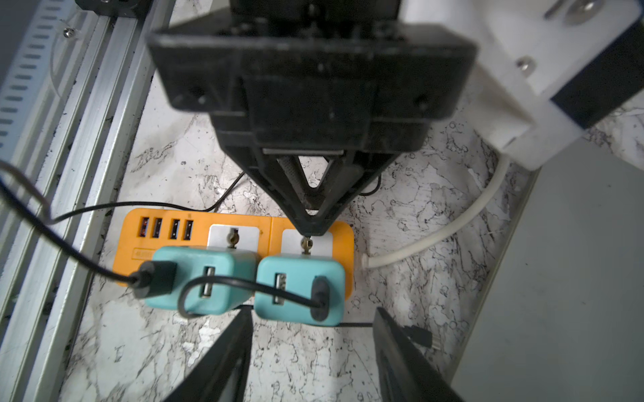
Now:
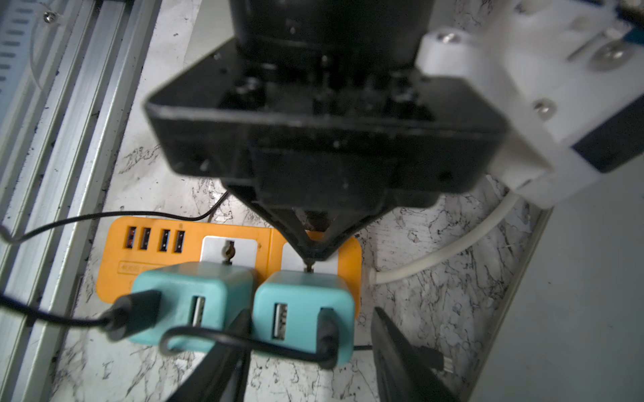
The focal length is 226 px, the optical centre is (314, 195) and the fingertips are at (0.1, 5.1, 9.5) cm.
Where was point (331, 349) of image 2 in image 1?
[323, 301]
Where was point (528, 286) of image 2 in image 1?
[508, 266]
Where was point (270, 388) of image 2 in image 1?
[271, 368]
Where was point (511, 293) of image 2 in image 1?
[493, 274]
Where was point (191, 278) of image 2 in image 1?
[202, 252]
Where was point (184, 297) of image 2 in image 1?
[197, 267]
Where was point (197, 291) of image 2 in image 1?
[208, 262]
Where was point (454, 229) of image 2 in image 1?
[440, 219]
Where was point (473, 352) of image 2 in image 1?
[459, 330]
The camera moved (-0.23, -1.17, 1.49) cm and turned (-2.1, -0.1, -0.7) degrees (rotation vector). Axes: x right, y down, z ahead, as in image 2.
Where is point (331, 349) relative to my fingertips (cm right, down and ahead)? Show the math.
Match in image 1: (323, 301)
Lens distortion: small
Corrected for the turn = (323, 301) rotated by (2.1, 0.1, 0.7) degrees = (322, 291)
Shift in y = 291 - 349 = -58 px
Pixels from centre = 291 - 195 = 96 px
Depth = (focal length · move down - pixels from centre · move ahead) / shift = (226 · (-1.17) - 96 · 1.49) / (-58) = (-264.42 - 143.04) / (-58) = -407.46 / (-58) = 7.0 cm
Right of the camera ≈ 0.5 cm
Down from the camera ≈ 4.5 cm
From the fingertips = (right, down, depth) - fingertips = (0.5, 4.5, 7.0) - (0.1, 5.1, 9.5) = (0.4, -0.6, -2.5) cm
If I closed now, would that point be between the fingertips? maybe
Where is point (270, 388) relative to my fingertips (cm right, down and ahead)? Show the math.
Match in image 1: (271, 368)
Lens distortion: small
Corrected for the turn = (271, 368) rotated by (2.1, 0.1, 0.7) degrees = (271, 355)
Shift in y = 355 - 388 = -33 px
Pixels from centre = 355 - 195 = 160 px
Depth = (focal length · move down - pixels from centre · move ahead) / shift = (226 · (-1.17) - 160 · 1.49) / (-33) = (-264.42 - 238.4) / (-33) = -502.82 / (-33) = 15.2 cm
Right of the camera ≈ -3.0 cm
Down from the camera ≈ 12.2 cm
From the fingertips = (right, down, depth) - fingertips = (-3.0, 12.2, 15.2) - (0.1, 5.1, 9.5) = (-3.1, 7.1, 5.7) cm
If I closed now, would that point be between the fingertips? no
